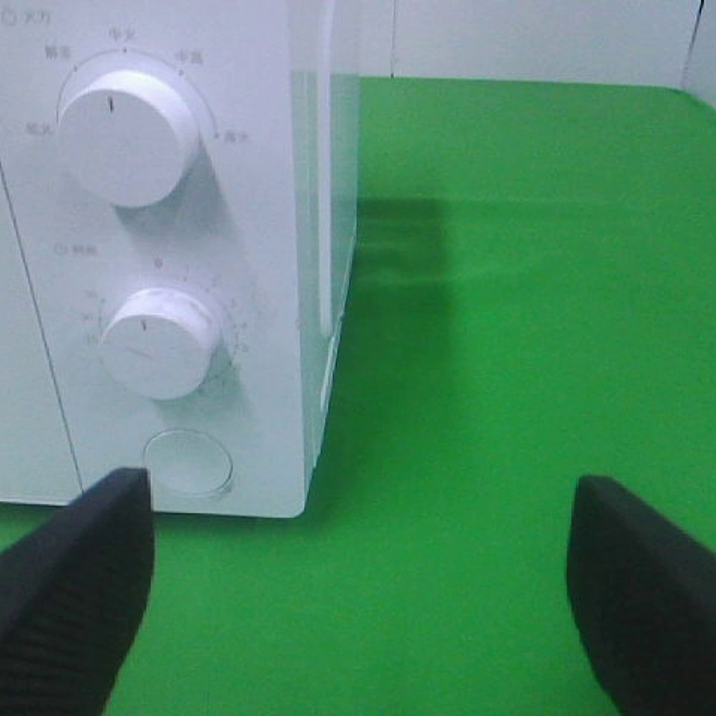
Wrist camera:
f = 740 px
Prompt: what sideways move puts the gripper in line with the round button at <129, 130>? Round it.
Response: 0.06 m left

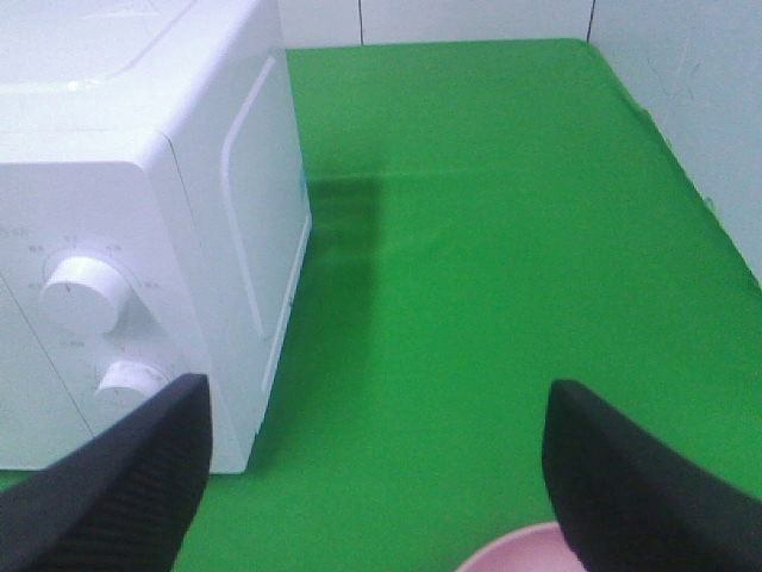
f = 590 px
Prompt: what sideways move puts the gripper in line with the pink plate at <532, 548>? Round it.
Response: 0.09 m right

